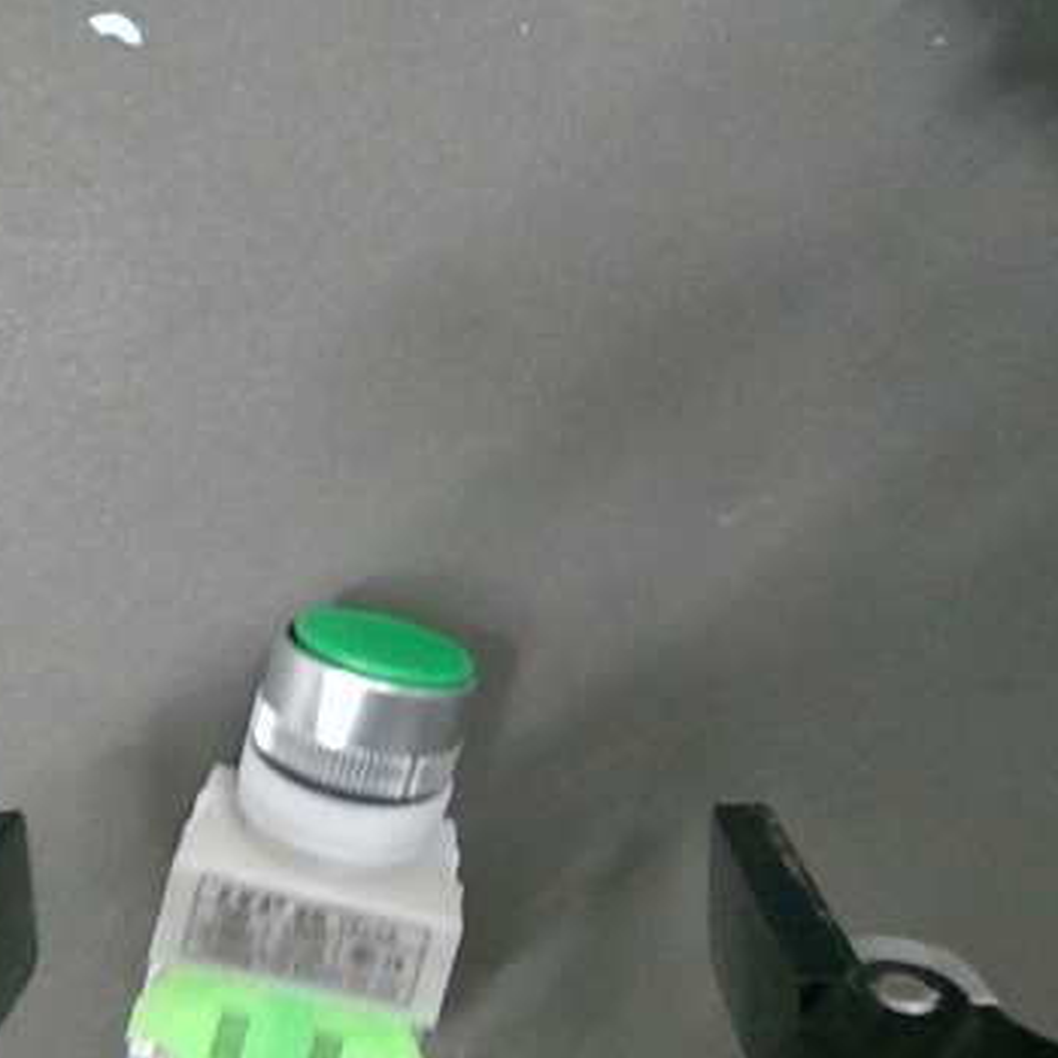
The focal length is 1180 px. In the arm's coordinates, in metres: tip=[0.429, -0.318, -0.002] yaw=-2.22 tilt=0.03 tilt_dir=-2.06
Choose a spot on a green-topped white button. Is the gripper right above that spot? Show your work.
Green-topped white button: pixel (322, 883)
Where the gripper would land: (375, 887)
Error right in the image ≈ -0.006 m
Error up in the image ≈ 0.009 m
Image right, in the arm's axes = (cos(yaw), sin(yaw)) = (cos(-2.22), sin(-2.22)) = (-0.605, -0.797)
Image up, in the arm's axes = (-sin(yaw), cos(yaw)) = (0.797, -0.605)
Move = error right × image right + error up × image up = -0.006 × (-0.605, -0.797) + 0.009 × (0.797, -0.605) = (0.011, -0.001) m
New position = tip + move = (0.429, -0.318) + (0.011, -0.001) = (0.440, -0.319) m
Distance to move = √(0.011² + (-0.001)²) = 0.011 m
Lined up (within 0.02 m)? 0.011 < 0.02, so yes
